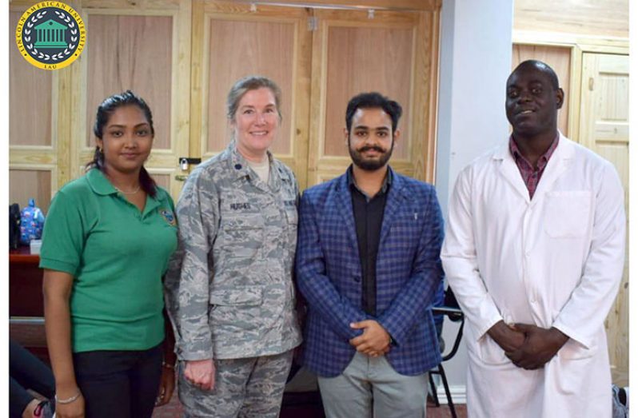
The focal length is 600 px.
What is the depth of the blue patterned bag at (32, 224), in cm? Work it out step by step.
Edge pixels: (29, 199), (29, 244)
Physical span: about 26.0 cm
Apparent span = 244 - 199 = 45 px
Distance = focal length * physical span / apparent span = 600 * 26.0 / 45 = 346.7 cm
